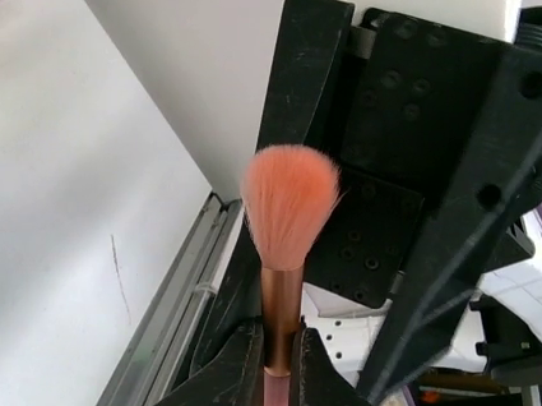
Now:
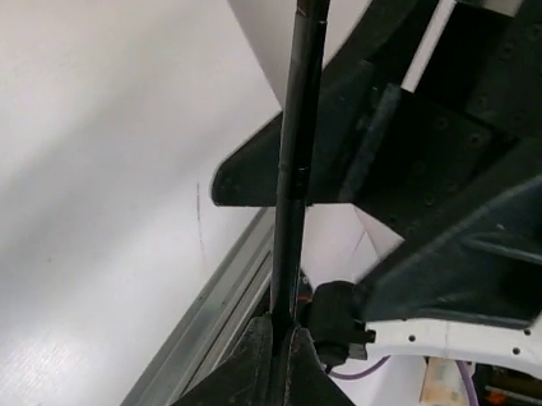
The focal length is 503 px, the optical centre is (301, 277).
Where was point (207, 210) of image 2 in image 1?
[124, 262]
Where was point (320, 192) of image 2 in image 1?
moved
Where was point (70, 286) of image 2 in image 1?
out of view
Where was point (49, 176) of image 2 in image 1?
out of view
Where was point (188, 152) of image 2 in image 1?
[97, 205]
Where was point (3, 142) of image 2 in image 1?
out of view
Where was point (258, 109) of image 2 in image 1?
[163, 154]
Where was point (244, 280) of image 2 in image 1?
[171, 324]
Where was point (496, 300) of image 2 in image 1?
moved
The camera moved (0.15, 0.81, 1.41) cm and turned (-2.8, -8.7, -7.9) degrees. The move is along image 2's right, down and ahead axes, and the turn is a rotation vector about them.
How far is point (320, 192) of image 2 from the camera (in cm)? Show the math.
Match in image 1: it moved, so can't triangulate
Depth ~ 18.8 cm
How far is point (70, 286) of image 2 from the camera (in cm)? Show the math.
Match in image 1: out of view, so can't triangulate
Depth ~ 42.2 cm
